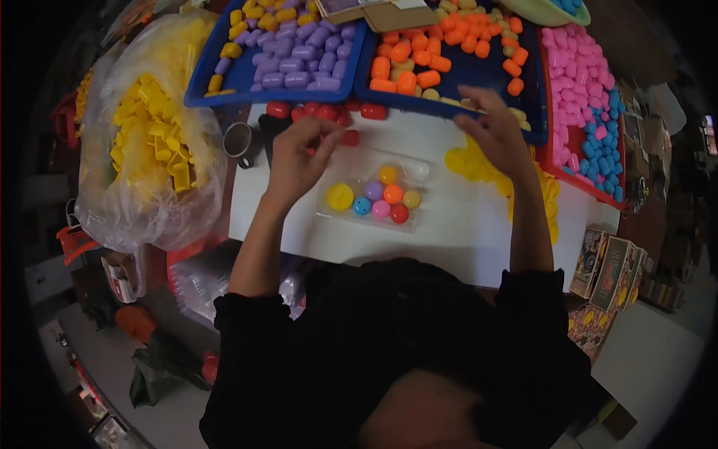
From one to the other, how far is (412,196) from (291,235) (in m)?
0.231

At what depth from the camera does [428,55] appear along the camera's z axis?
345 millimetres

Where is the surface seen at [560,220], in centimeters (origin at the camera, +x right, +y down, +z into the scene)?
(46.7, -0.8, 44.0)

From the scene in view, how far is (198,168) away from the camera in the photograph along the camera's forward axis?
0.362 meters

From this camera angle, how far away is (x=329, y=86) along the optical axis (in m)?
0.323

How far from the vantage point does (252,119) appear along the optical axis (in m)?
0.388

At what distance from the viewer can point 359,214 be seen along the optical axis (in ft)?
1.224

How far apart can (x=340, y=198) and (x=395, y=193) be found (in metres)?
0.089

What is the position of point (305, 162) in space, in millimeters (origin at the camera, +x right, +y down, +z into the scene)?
(-77, -68, 244)

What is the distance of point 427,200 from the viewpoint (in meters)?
0.412

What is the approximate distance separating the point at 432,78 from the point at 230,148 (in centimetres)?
40.1

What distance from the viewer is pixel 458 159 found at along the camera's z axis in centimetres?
39.5

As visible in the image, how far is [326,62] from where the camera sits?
1.163ft

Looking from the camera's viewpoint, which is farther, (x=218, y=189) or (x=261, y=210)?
(x=218, y=189)

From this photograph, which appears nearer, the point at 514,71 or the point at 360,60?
the point at 360,60

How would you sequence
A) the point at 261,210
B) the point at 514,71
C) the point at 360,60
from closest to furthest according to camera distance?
the point at 261,210 < the point at 360,60 < the point at 514,71

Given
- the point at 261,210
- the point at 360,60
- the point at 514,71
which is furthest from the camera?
the point at 514,71

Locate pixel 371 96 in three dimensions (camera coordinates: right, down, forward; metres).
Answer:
(-0.005, -0.214, 0.345)

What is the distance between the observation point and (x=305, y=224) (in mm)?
403

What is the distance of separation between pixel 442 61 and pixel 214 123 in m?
0.469

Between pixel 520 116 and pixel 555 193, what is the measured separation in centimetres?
18.2

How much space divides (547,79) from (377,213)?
0.471 m

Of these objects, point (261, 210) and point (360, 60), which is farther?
point (360, 60)
